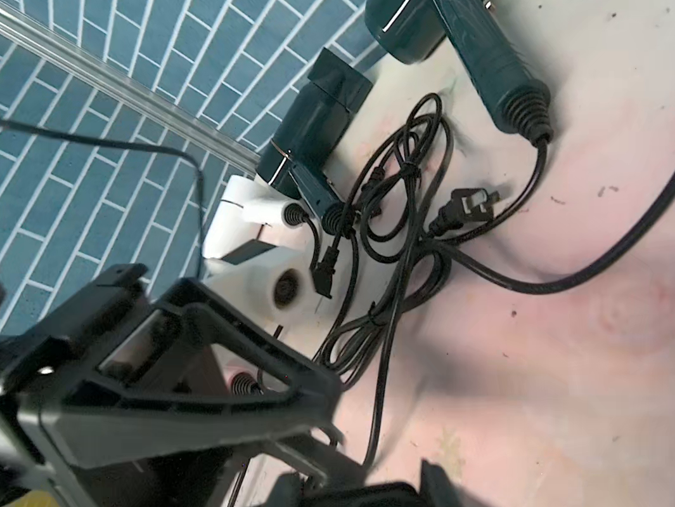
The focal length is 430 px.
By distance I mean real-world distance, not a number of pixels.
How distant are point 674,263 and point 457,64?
0.245 metres

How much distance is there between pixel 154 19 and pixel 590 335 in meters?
0.647

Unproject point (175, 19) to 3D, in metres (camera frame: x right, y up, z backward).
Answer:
(-0.220, 0.299, -0.582)

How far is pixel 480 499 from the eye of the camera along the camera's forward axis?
19.1cm

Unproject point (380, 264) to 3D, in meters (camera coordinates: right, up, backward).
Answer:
(0.034, -0.008, -0.331)

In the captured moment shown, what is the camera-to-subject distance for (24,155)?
26.70 inches

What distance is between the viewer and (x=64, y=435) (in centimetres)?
12.7

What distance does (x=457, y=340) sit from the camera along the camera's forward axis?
0.238 metres

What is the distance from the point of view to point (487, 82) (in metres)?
0.250

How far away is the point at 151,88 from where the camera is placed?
0.756 meters

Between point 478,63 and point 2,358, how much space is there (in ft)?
0.881

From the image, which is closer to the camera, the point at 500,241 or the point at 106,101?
the point at 500,241

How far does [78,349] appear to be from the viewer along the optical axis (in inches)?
5.54

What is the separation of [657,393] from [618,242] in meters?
0.061

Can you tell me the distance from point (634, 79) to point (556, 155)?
0.047 metres

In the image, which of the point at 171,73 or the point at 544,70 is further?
the point at 171,73

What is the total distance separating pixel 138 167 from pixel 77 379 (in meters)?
0.712

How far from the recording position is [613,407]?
0.161 meters

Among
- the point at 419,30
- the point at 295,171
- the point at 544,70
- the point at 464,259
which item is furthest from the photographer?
the point at 295,171

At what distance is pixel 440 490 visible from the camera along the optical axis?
8.0 centimetres

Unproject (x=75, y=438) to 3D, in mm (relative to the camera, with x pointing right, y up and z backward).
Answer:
(-76, -50, -128)

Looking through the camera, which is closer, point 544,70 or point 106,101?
point 544,70

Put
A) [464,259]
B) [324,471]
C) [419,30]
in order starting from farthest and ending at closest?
[419,30]
[464,259]
[324,471]
